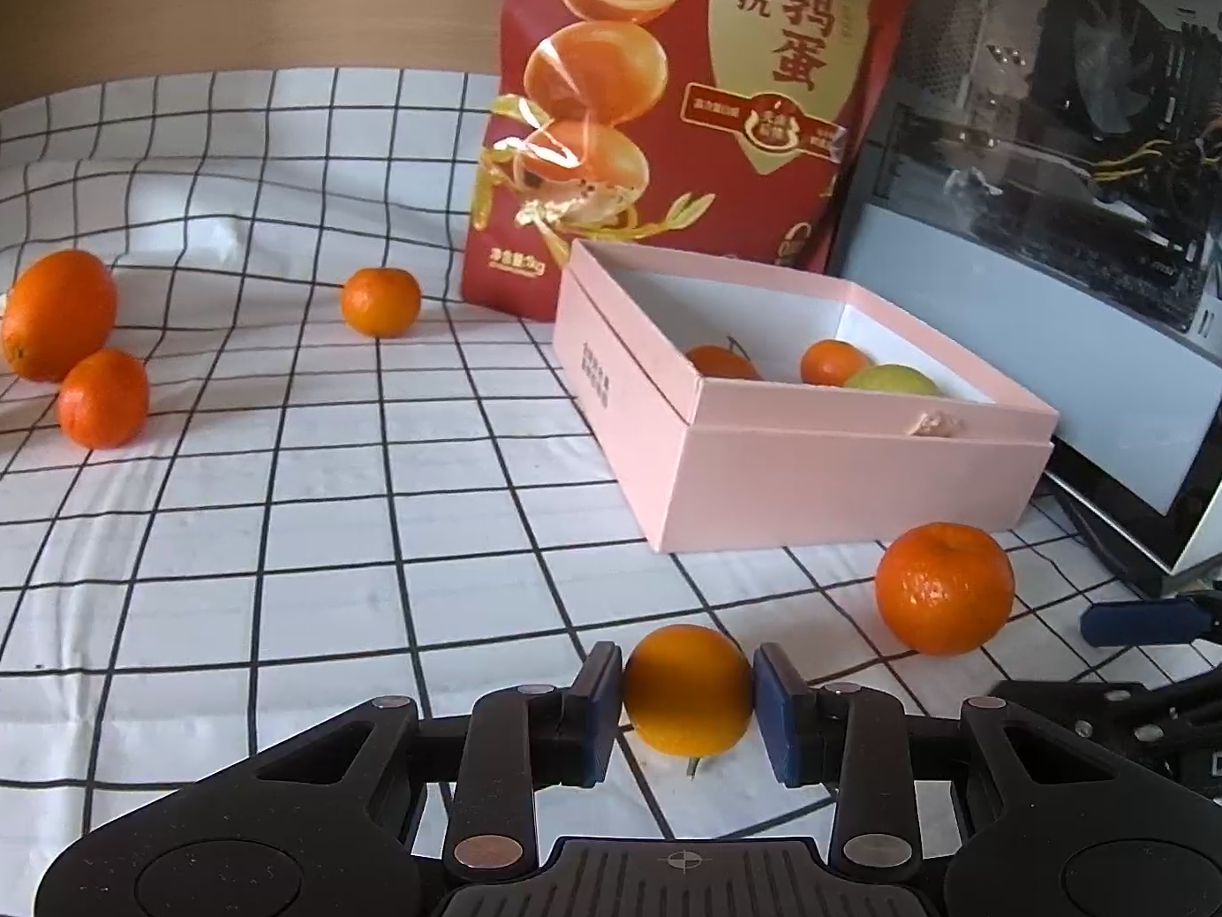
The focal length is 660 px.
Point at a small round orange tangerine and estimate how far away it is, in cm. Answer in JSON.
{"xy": [687, 688], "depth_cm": 13.4}
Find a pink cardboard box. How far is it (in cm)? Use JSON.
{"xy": [844, 483], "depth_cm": 24.5}
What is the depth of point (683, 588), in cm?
22.1
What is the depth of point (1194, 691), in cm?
13.1
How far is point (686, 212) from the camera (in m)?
0.385
